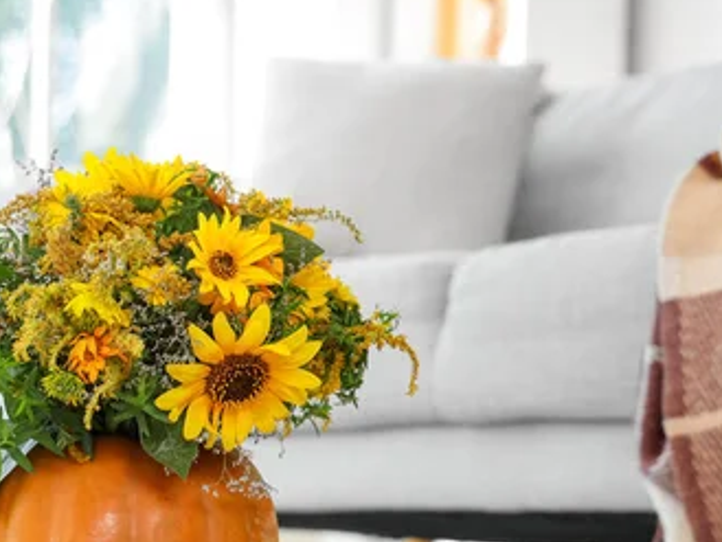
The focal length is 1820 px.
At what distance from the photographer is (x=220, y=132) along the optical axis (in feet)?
16.2

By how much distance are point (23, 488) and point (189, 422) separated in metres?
0.16

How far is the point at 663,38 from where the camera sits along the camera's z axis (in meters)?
4.84

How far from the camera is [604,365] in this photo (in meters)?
2.26

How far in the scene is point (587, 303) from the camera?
2.29 metres

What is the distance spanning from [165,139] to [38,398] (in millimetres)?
3678

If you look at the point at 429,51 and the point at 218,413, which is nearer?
the point at 218,413

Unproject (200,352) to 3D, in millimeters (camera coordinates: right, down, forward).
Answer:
(-115, 59, 1311)

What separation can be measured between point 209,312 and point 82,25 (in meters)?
3.59

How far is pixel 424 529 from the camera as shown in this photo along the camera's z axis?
268cm

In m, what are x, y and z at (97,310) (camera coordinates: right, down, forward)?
(-0.19, 0.03, 1.30)

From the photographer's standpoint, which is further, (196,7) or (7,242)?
(196,7)

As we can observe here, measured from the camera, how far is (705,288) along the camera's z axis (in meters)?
2.08

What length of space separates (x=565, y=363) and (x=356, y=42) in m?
2.75

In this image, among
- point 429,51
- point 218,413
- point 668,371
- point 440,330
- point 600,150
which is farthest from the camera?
point 429,51

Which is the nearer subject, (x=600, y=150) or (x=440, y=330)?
(x=440, y=330)

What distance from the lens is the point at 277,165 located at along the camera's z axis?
3323mm

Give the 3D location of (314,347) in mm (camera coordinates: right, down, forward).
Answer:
(-34, 56, 1336)

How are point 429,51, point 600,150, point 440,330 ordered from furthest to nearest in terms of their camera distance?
point 429,51 → point 600,150 → point 440,330

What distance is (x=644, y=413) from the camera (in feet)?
6.95

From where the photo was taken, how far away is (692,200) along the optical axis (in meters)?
2.19

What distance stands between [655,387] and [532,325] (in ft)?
0.90

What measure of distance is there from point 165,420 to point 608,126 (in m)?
2.06
